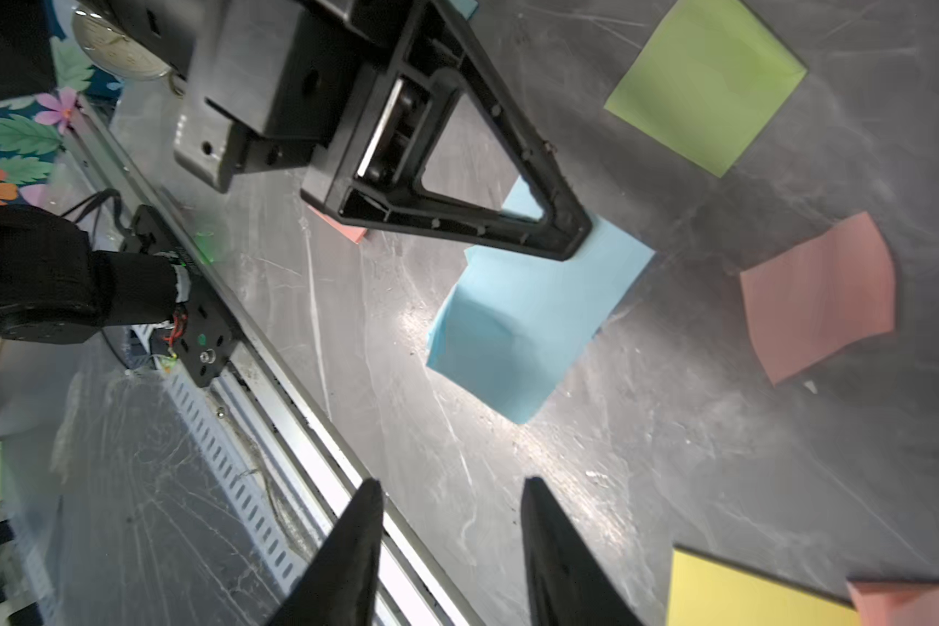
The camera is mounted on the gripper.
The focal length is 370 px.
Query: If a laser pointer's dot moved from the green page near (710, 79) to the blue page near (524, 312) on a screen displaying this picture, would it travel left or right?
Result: left
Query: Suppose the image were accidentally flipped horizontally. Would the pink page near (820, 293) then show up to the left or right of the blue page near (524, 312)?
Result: left
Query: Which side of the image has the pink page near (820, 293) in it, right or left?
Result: right
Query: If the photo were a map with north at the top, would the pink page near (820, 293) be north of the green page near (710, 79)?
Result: no
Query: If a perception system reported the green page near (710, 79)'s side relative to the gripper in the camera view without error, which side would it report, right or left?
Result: right
